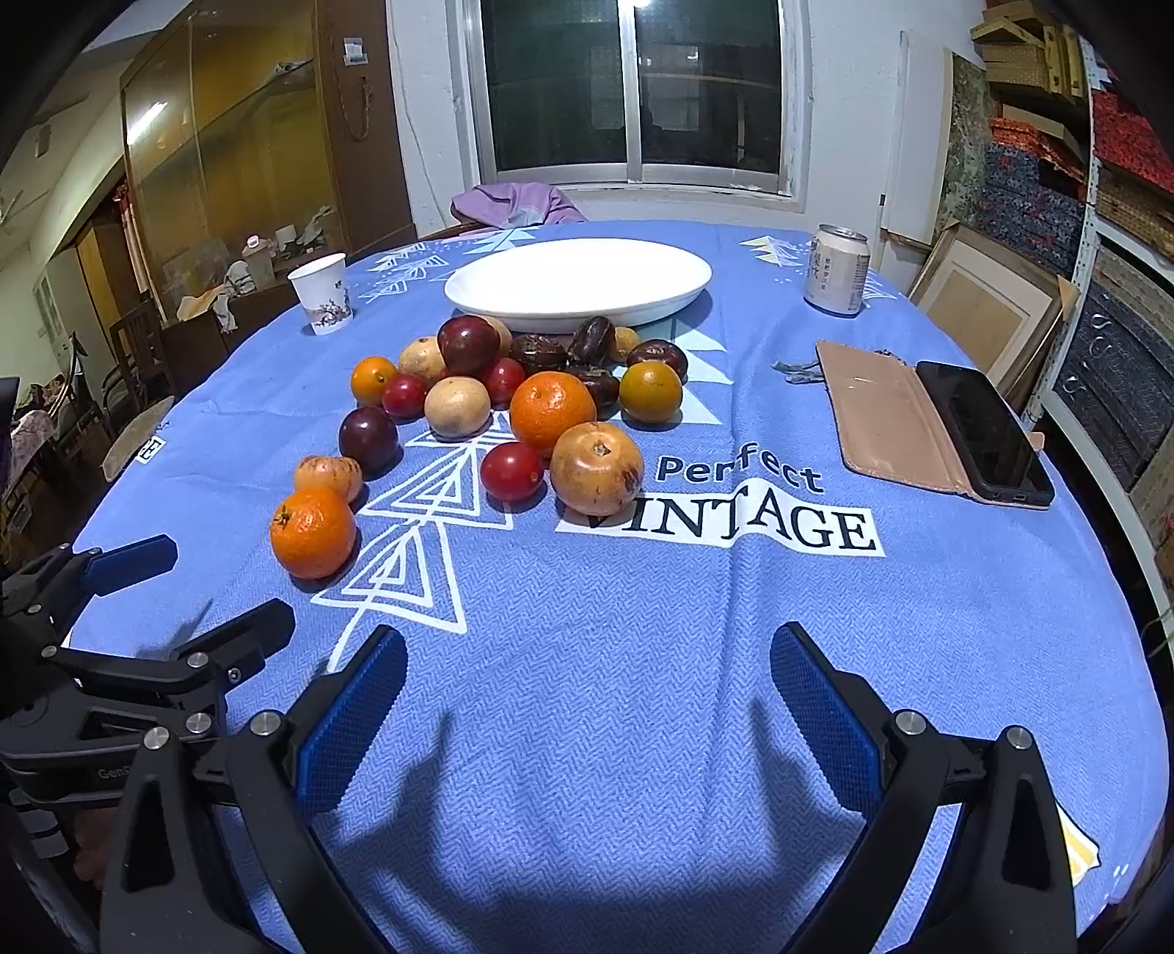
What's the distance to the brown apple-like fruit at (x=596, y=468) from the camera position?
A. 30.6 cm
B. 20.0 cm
B
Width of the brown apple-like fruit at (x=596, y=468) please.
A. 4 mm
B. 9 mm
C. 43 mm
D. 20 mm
C
